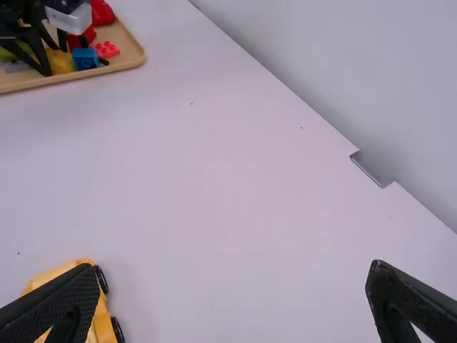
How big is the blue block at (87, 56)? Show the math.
True size ≈ 3.6 cm
Opposite edges: (73, 60), (97, 55)
Apparent size = √((97 - 73)² + (60 - 55)²) = 25 px
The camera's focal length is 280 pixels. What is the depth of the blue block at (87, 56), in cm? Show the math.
Distance = focal length × true size / apparent size = 280 × 3.6 / 25 = 40.3 cm
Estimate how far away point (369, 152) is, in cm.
43.7
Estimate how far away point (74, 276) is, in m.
0.082
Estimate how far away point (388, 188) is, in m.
0.385
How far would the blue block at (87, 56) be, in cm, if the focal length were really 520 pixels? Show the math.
Distance = focal length × true size / apparent size = 520 × 3.6 / 25 = 74.9 cm
